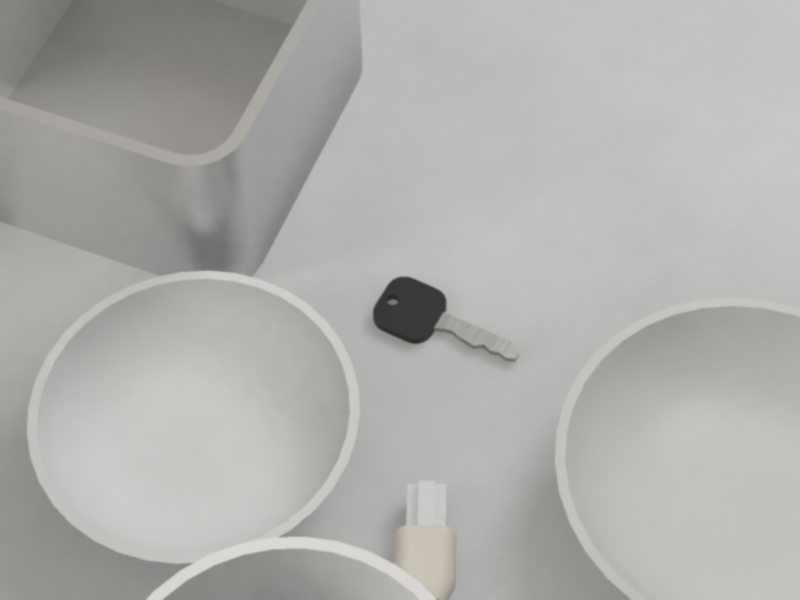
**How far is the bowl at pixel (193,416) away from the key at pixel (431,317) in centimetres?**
8.3 centimetres

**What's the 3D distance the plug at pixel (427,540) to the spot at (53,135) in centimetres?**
16.6 centimetres

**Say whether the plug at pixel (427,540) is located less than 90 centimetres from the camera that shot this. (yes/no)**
yes

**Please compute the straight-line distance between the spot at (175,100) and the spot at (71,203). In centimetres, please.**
7.1 centimetres

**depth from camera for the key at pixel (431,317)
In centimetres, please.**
56.3 centimetres

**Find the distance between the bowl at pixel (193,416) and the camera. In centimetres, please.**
54.3 centimetres

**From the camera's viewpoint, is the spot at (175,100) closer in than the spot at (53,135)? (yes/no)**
no

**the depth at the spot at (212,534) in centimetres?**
51.9 centimetres

